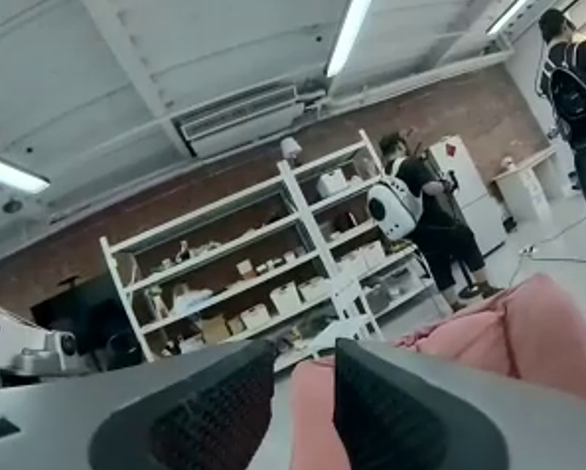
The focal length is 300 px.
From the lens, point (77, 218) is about 3.7 m away.
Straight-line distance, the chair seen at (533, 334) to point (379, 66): 4.5 m.
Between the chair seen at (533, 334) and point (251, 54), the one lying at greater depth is point (251, 54).
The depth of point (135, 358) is 2.5 m.
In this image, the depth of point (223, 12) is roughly 2.0 m.
